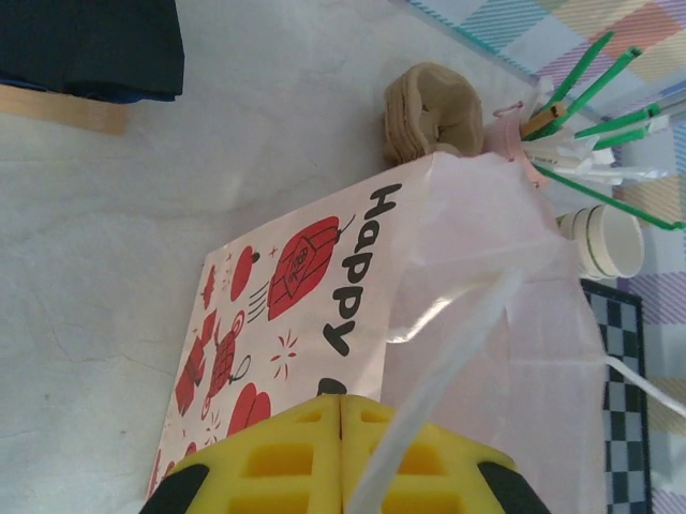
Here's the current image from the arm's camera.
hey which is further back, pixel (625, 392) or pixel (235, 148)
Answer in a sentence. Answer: Pixel (625, 392) is the more distant one.
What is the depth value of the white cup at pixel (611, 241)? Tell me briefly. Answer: Around 18 in.
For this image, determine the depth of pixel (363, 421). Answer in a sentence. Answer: Its depth is about 3 in.
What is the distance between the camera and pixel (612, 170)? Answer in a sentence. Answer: That's 17 in.
